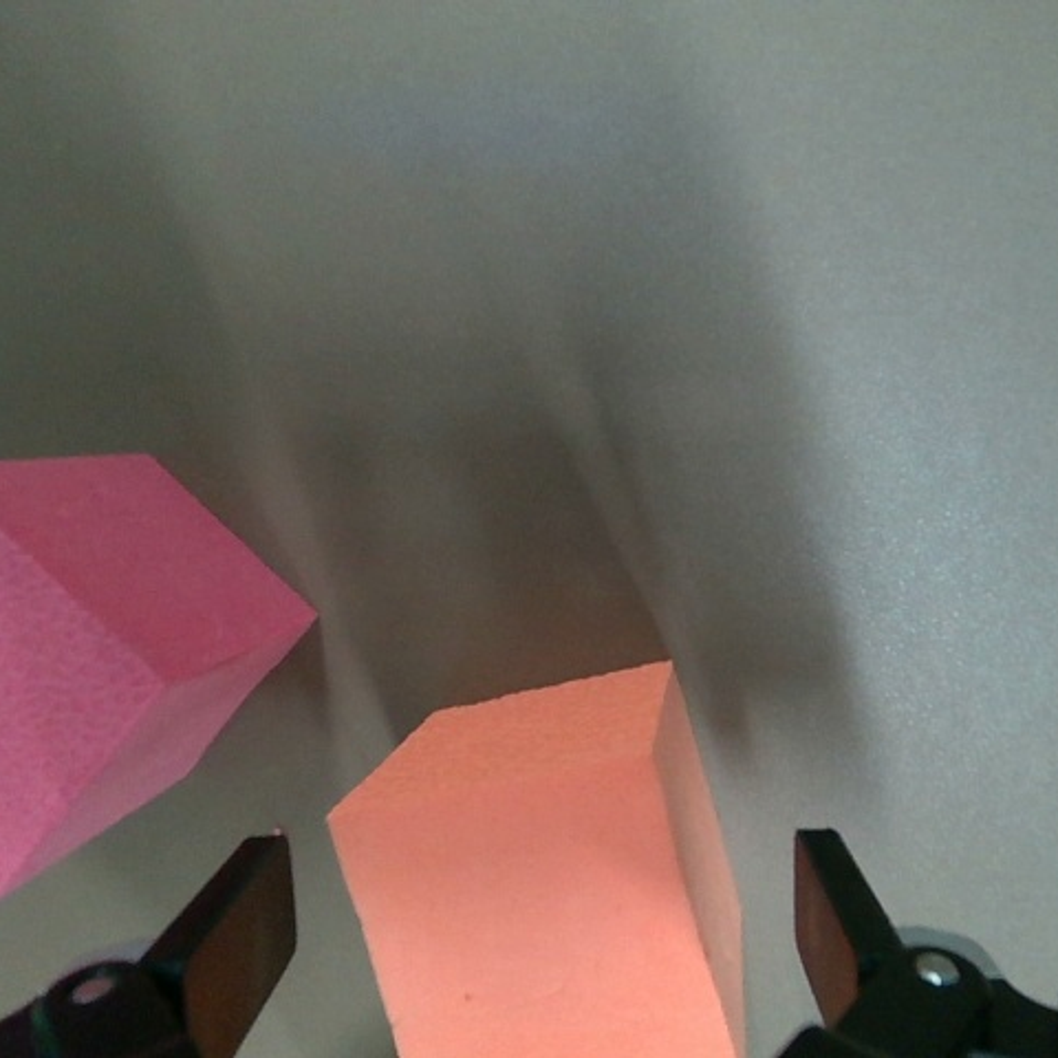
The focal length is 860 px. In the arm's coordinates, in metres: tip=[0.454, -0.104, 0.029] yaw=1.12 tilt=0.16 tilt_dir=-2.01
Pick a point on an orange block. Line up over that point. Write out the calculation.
Orange block: at (541, 882)
Where the gripper would land: (546, 843)
Gap right in the picture ~ 0.006 m
Gap up in the picture ~ 0.011 m (measured in the arm's xy plane; from this camera angle, the point appears below the landing spot)
Picture right, in the arm's axes = (cos(yaw), sin(yaw)) = (cos(1.12), sin(1.12)) = (0.436, 0.900)
Picture up, in the arm's axes = (-sin(yaw), cos(yaw)) = (-0.900, 0.436)
Move = gap right * picture right + gap up * picture up = 0.006 * (0.436, 0.900) + 0.011 * (-0.900, 0.436) = (-0.007, 0.010) m
New position = tip + move = (0.454, -0.104) + (-0.007, 0.010) = (0.447, -0.094) m
Length of the move = sqrt((-0.007)**2 + 0.010**2) = 0.012 m
Lined up before moving (within 0.02 m)? 0.012 < 0.02, so yes
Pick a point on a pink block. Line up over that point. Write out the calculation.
Pink block: at (84, 627)
Where the gripper would land: (546, 843)
Gap right in the picture ~ -0.077 m
Gap up in the picture ~ 0.046 m
Picture right, in the arm's axes = (cos(yaw), sin(yaw)) = (cos(1.12), sin(1.12)) = (0.436, 0.900)
Picture up, in the arm's axes = (-sin(yaw), cos(yaw)) = (-0.900, 0.436)
Move = gap right * picture right + gap up * picture up = -0.077 * (0.436, 0.900) + 0.046 * (-0.900, 0.436) = (-0.075, -0.049) m
New position = tip + move = (0.454, -0.104) + (-0.075, -0.049) = (0.379, -0.153) m
Length of the move = sqrt((-0.075)**2 + (-0.049)**2) = 0.090 m
Lined up before moving (within 0.02 m)? 0.090 >= 0.02, so no
